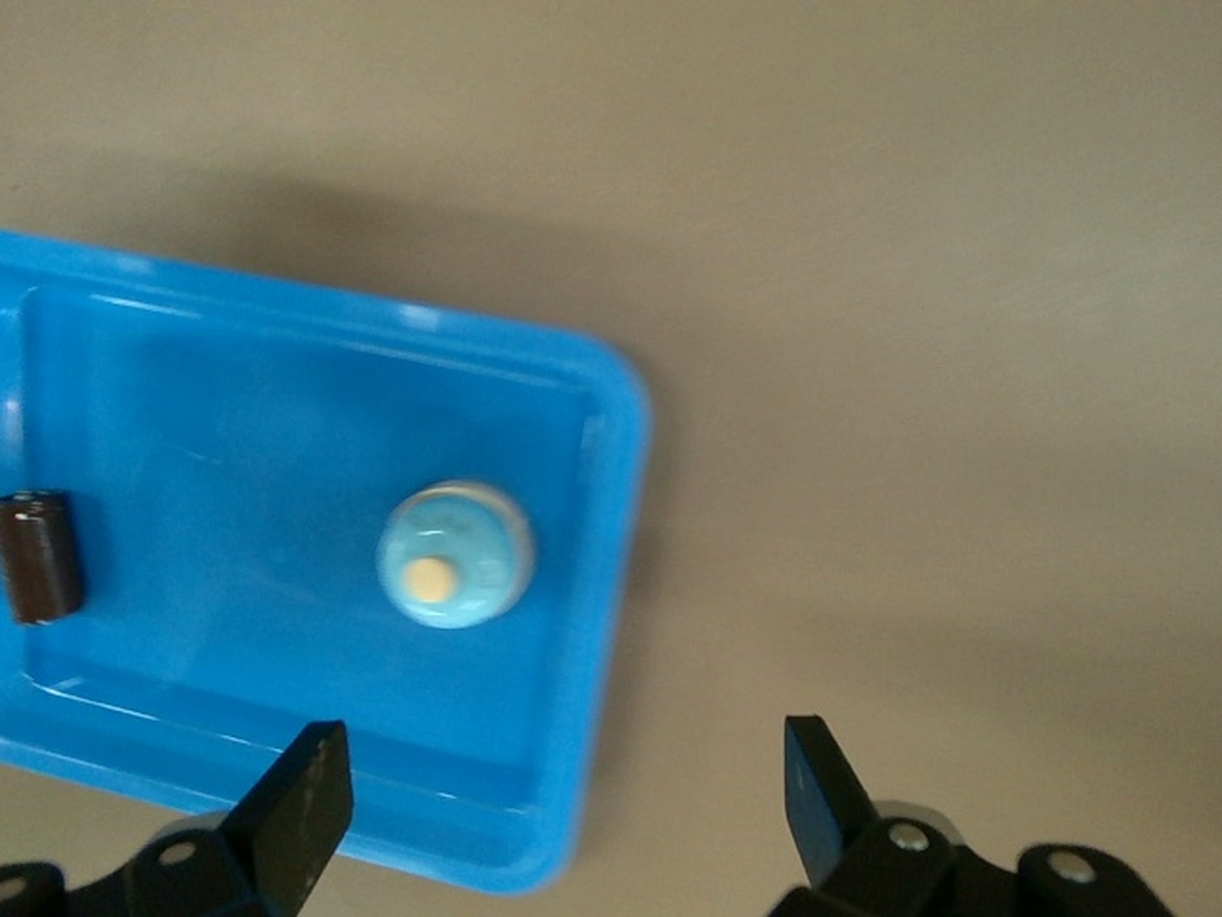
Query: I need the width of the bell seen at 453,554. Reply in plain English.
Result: Just about 6.6 centimeters.
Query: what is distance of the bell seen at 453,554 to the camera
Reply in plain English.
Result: 30.3 centimeters or so.
